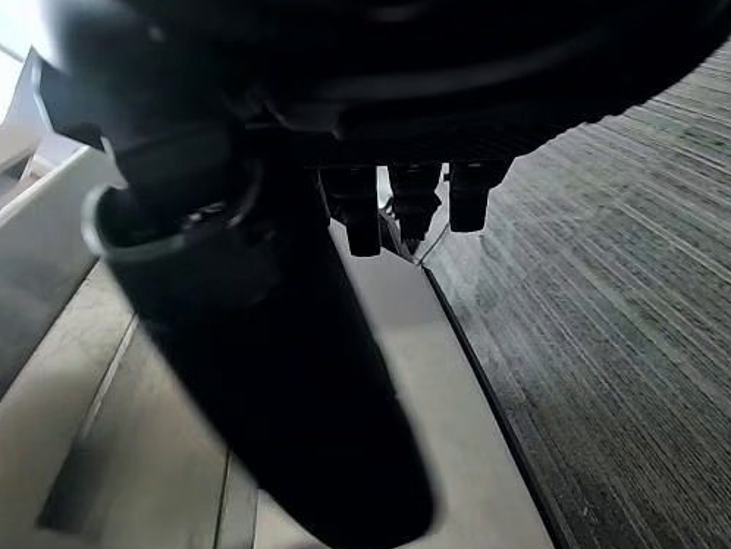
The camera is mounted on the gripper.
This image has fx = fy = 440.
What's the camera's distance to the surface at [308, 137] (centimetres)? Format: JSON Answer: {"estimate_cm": 6.4}
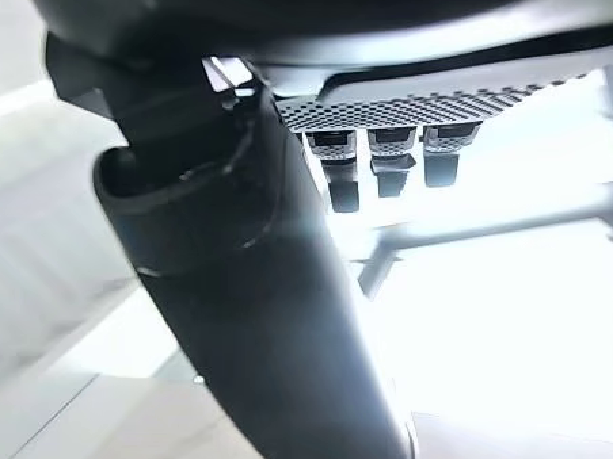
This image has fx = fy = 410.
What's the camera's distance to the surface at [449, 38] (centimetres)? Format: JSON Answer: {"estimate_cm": 5.0}
